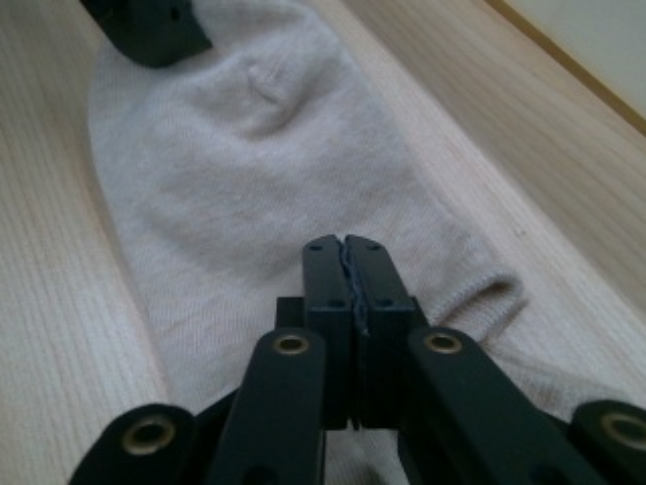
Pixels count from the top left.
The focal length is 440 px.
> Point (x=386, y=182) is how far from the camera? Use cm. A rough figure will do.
~11 cm
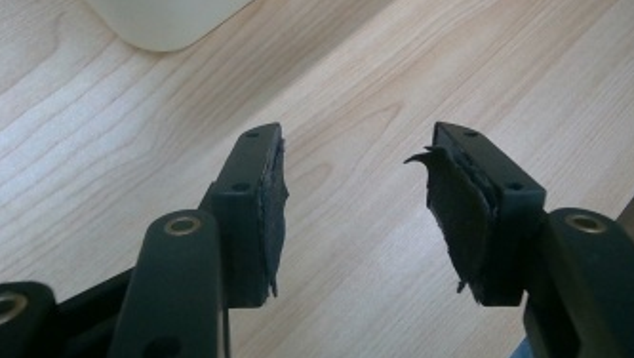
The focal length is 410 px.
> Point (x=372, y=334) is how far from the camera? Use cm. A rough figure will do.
~19 cm
